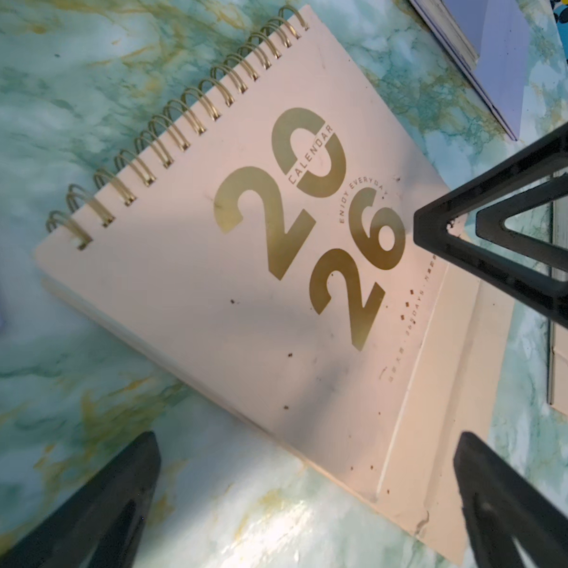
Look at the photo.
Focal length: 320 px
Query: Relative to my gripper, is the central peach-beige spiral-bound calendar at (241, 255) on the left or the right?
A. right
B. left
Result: B. left
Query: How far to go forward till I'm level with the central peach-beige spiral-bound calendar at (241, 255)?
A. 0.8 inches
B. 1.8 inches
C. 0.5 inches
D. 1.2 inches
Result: B. 1.8 inches
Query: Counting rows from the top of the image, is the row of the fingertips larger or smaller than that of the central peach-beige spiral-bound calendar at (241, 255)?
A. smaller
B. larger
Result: B. larger
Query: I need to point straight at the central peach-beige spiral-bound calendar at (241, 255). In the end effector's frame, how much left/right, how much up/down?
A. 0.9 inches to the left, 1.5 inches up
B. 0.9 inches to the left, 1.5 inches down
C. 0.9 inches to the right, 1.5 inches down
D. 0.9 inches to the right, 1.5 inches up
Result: A. 0.9 inches to the left, 1.5 inches up
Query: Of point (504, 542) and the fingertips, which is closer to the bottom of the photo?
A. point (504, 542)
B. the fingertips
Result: A. point (504, 542)
